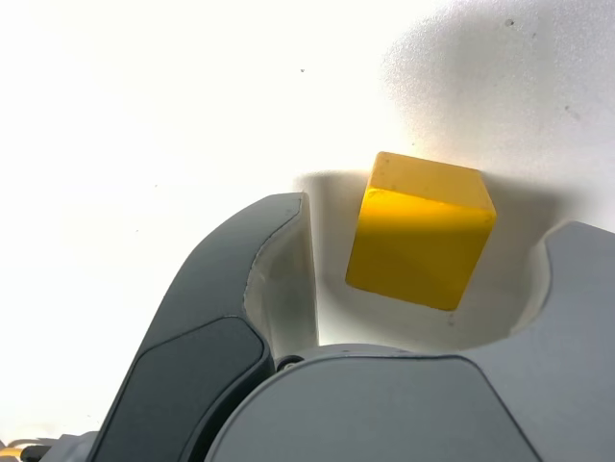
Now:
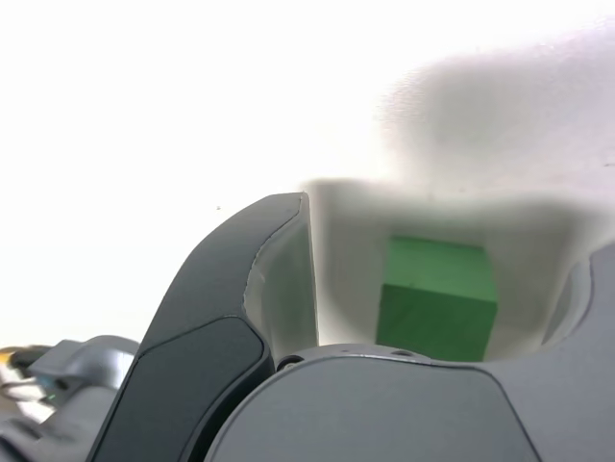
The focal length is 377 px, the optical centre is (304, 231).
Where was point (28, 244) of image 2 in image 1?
[23, 371]
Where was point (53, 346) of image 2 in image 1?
[54, 439]
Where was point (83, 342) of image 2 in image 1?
[78, 436]
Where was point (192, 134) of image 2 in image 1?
[129, 307]
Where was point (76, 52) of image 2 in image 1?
[36, 256]
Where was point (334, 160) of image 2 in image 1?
hidden
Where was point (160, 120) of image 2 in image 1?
[105, 298]
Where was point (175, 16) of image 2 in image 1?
[100, 240]
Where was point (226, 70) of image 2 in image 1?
[142, 272]
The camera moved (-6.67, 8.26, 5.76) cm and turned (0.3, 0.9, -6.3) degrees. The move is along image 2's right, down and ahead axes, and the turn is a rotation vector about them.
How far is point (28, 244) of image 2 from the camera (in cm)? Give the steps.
Same point in image 1: (23, 371)
Lens distortion: small
Corrected for the turn = (23, 371) rotated by (-0.3, -0.9, 6.3) degrees = (-1, 342)
Disparity in y = 342 − 244 = 98 px
Pixels from centre = 342 − 231 = 111 px
Depth = (focal length × move down − pixels from centre × move ahead) ÷ disparity = (377 × 8.26 − 111 × 5.76) ÷ 98 = (3114.02 − 639.36) ÷ 98 = 2474.66 ÷ 98 = 25.3 cm
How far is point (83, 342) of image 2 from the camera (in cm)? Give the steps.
Same point in image 1: (78, 436)
Lens distortion: small
Corrected for the turn = (78, 436) rotated by (-0.3, -0.9, 6.3) degrees = (48, 414)
Disparity in y = 414 − 342 = 72 px
Pixels from centre = 414 − 231 = 183 px
Depth = (focal length × move down − pixels from centre × move ahead) ÷ disparity = (377 × 8.26 − 183 × 5.76) ÷ 72 = (3114.02 − 1054.08) ÷ 72 = 2059.94 ÷ 72 = 28.6 cm
